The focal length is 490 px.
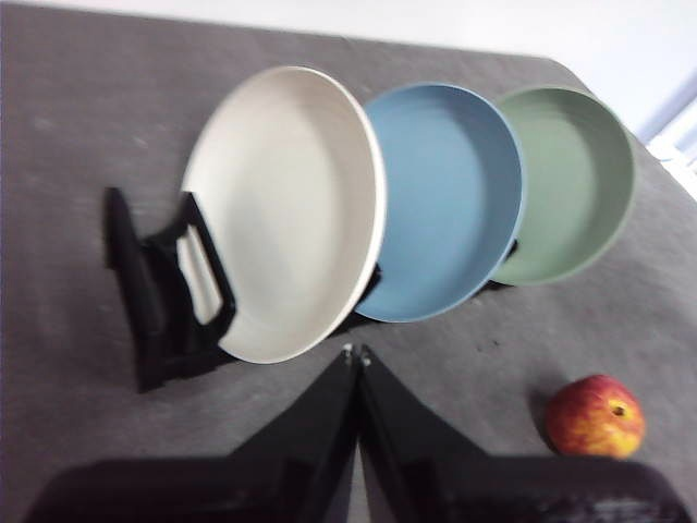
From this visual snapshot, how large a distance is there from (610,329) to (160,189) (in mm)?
505

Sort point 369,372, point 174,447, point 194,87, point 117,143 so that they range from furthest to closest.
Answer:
point 194,87
point 117,143
point 174,447
point 369,372

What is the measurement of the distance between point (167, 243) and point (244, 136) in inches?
4.03

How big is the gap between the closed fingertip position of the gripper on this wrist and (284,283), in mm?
229

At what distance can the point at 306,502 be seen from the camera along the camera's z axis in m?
0.068

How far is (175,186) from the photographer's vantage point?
0.465 metres

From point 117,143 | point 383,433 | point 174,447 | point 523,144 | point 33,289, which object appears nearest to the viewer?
point 383,433

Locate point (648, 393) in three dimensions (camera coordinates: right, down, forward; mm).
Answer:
(309, 140, 527)

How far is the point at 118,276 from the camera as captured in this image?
38.7 centimetres

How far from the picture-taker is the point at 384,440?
0.084 m

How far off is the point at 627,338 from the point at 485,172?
1.049ft

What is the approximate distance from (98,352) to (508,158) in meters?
0.326

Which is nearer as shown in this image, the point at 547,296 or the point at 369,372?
the point at 369,372

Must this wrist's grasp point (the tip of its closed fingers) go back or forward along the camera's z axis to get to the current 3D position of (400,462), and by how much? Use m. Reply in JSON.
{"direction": "back", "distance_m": 0.057}

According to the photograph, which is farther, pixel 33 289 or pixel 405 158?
pixel 405 158

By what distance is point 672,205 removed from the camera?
2.677 feet

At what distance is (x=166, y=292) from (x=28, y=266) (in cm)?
10.1

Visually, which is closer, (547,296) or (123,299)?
(123,299)

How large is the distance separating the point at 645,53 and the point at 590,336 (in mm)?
931

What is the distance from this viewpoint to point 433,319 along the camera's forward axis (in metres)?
0.482

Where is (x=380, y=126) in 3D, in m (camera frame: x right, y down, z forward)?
(0.021, -0.122, 0.445)

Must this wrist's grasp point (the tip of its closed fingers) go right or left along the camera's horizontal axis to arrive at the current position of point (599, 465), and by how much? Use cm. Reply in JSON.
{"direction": "right", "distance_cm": 2.7}

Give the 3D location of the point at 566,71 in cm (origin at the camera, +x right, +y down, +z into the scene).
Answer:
(43.1, -39.1, 101.9)

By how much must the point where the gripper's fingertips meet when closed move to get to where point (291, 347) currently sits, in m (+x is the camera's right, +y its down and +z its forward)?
(-0.042, 0.027, 0.183)

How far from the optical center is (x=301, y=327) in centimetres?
32.4

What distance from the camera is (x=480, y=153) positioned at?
1.287 feet

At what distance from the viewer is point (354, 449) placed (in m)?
0.123
